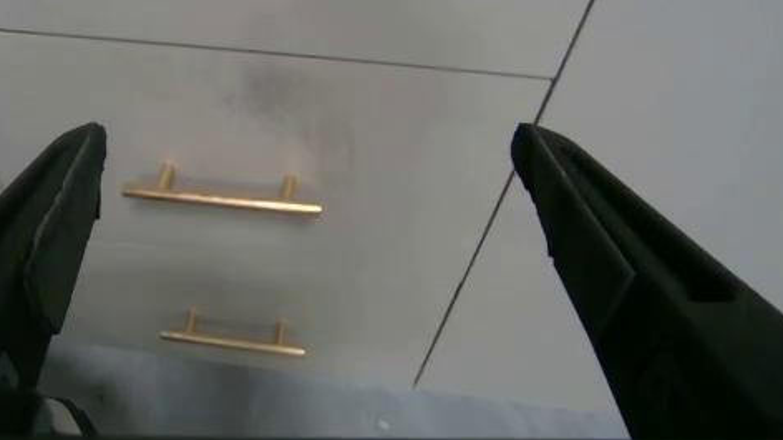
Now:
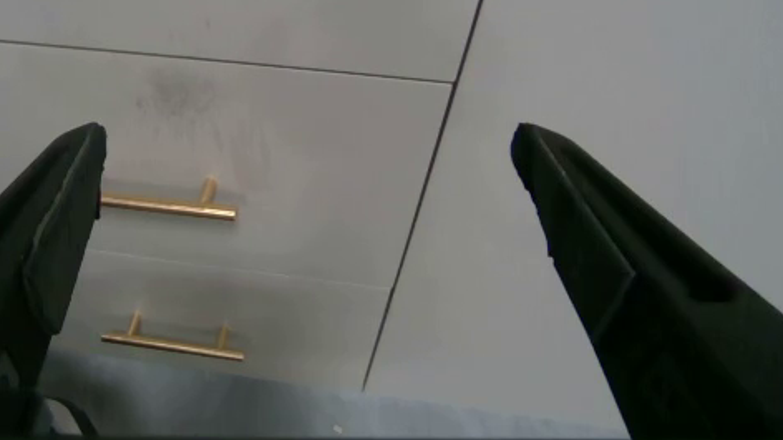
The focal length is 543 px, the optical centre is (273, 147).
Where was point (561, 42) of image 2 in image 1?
[670, 38]
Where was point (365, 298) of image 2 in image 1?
[430, 294]
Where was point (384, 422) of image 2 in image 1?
[434, 417]
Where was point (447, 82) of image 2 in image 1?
[546, 78]
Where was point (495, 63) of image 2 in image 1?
[598, 60]
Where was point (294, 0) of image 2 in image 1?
out of view
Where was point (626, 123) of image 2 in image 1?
[723, 119]
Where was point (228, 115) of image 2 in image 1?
[317, 112]
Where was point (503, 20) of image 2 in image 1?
[614, 17]
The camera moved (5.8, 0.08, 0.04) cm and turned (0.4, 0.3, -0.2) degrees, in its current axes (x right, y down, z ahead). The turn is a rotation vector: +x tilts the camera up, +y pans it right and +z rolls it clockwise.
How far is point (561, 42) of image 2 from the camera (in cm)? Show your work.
Match in image 1: (670, 38)
Lens distortion: small
Without the rotation = (670, 38) rotated by (-0.4, -0.3, 0.2) degrees = (665, 44)
Disparity in x = 665 - 561 = 104 px
Pixels from centre = 665 - 273 = 392 px
Depth = (focal length × move right - pixels from centre × move ahead) / disparity = (543 × 5.8 - 392 × 0.04) / 104 = (3149.4 - 15.68) / 104 = 3133.72 / 104 = 30.1 cm
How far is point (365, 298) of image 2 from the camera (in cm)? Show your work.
Match in image 1: (430, 294)
Lens distortion: small
Without the rotation = (430, 294) rotated by (-0.4, -0.3, 0.2) degrees = (427, 298)
Disparity in x = 427 - 365 = 62 px
Pixels from centre = 427 - 273 = 154 px
Depth = (focal length × move right - pixels from centre × move ahead) / disparity = (543 × 5.8 - 154 × 0.04) / 62 = (3149.4 - 6.16) / 62 = 3143.24 / 62 = 50.7 cm
